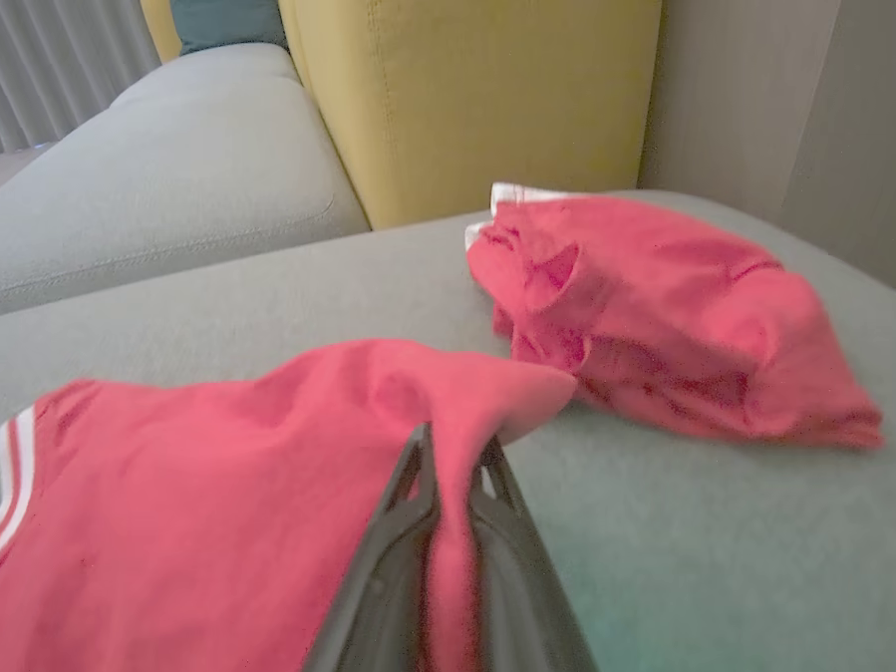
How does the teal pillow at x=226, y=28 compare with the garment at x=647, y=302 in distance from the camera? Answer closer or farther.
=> farther
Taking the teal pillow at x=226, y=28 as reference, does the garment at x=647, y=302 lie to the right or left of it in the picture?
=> right
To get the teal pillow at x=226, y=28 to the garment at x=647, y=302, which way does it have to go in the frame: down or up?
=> down
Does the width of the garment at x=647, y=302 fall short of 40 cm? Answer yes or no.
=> Yes
